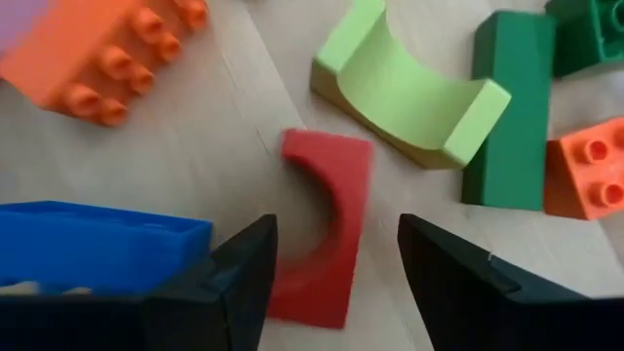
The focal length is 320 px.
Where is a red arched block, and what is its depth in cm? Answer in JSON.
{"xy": [310, 293], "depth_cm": 10.1}
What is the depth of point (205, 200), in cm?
12.8
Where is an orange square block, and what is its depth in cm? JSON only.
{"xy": [583, 186], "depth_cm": 11.4}
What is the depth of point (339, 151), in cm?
10.0
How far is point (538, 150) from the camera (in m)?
0.118
